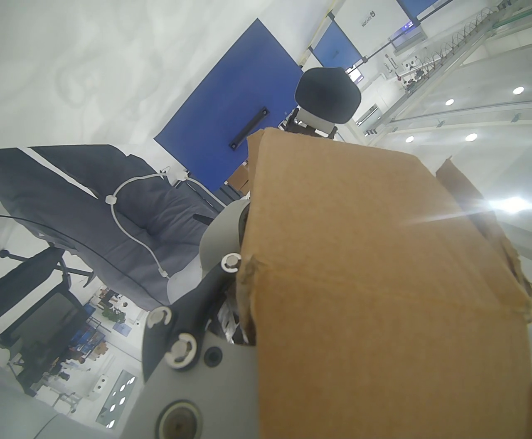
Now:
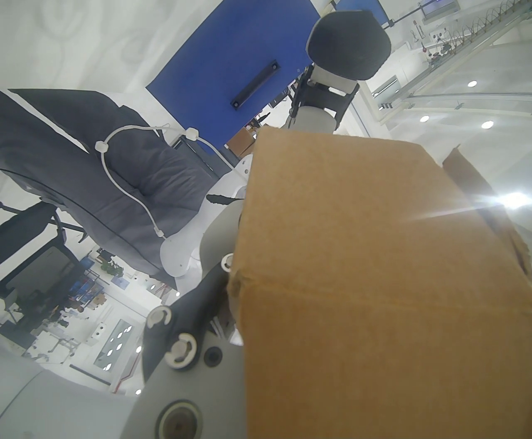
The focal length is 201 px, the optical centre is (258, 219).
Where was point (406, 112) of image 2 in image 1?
[391, 135]
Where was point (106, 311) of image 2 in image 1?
[107, 361]
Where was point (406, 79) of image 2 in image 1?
[386, 106]
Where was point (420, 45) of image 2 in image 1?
[394, 74]
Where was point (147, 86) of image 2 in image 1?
[155, 137]
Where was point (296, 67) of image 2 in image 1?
[284, 111]
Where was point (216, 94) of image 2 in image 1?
[215, 139]
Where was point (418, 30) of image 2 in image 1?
[390, 62]
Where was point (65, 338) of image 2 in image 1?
[66, 392]
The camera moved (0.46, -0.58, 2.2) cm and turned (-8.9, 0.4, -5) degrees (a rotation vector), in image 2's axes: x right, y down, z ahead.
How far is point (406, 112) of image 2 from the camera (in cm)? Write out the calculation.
Match in image 1: (391, 135)
Lens distortion: too large to triangulate
Estimated depth ≈ 526.1 cm
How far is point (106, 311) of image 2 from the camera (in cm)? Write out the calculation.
Match in image 1: (107, 361)
Lens distortion: too large to triangulate
Estimated depth ≈ 483.4 cm
